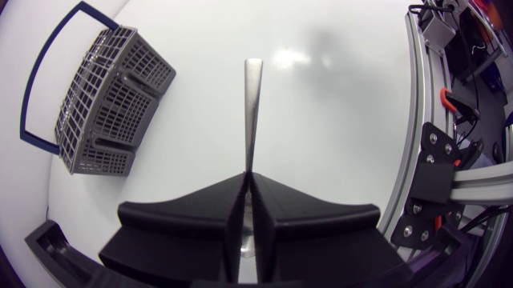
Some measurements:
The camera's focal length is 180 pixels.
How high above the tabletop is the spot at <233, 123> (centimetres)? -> 0.0 cm.
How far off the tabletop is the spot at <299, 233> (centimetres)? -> 18.5 cm.
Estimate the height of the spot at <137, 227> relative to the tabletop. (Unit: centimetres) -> 19.3 cm.
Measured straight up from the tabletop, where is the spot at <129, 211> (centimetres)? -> 19.5 cm.
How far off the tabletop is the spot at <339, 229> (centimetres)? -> 18.3 cm.
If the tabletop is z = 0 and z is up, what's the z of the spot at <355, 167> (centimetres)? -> 0.0 cm.
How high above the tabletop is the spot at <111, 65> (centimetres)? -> 12.1 cm.
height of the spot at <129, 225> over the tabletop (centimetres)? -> 19.4 cm.
